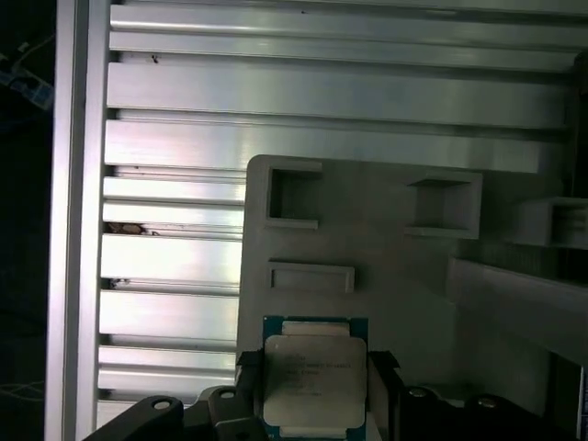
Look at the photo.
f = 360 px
Input: Calculate the distance from the grey moulded holder plate at (x=395, y=276) to the spot at (x=480, y=402). Report lengths in mm.
Output: 148
Input: What's the range from the camera to the grey moulded holder plate at (x=395, y=276)? Report lengths in mm.
Output: 247
Input: The spot at (x=484, y=194) is how far from the camera? Report lengths in mm.
Output: 245
Input: I need to know if the spot at (x=38, y=27) is closer than 2000 mm to the camera.
Output: yes
Input: Is the spot at (x=480, y=402) at a shallower depth than the spot at (x=185, y=185)?
Output: yes
Input: Is the spot at (x=293, y=152) nearer than 500 mm to the camera or not?
Output: yes
Input: Give the 3D distance separating the spot at (x=161, y=302) and the spot at (x=185, y=185). Report lengths in mm.
Output: 84
Input: How far from the spot at (x=484, y=194) is the spot at (x=293, y=152)? Report lengths in mm.
Output: 133
